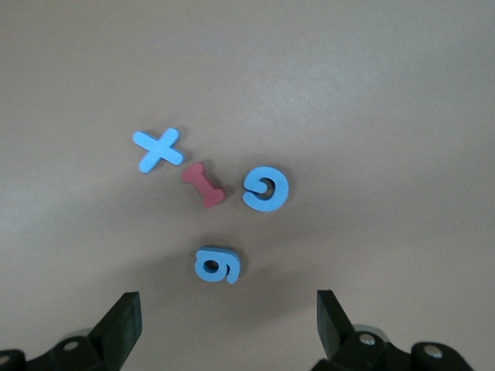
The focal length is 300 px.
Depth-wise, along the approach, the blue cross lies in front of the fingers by 5.0 centimeters.
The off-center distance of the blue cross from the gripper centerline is 4.9 centimeters left.
